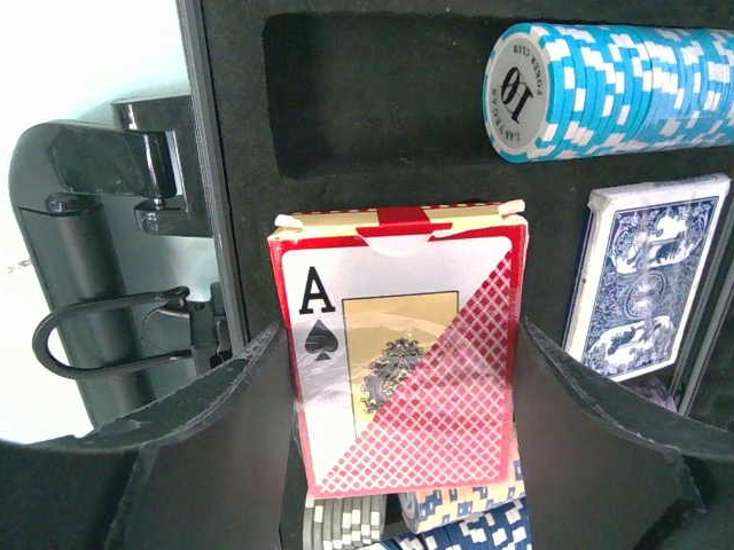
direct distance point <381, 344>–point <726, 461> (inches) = 3.8
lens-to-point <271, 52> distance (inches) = 4.9
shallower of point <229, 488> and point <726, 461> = point <726, 461>
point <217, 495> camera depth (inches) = 3.1
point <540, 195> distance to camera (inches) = 6.3
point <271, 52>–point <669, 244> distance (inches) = 6.3
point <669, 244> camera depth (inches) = 7.2
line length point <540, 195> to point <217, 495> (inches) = 5.1
